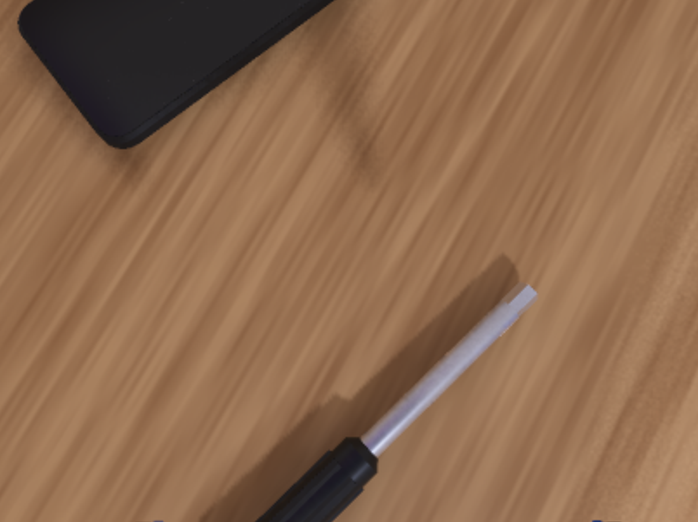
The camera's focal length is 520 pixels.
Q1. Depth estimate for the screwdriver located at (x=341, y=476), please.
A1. ~0.160 meters

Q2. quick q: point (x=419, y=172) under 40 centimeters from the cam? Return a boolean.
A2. true

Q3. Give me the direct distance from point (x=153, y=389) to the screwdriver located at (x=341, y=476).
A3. ~0.072 meters

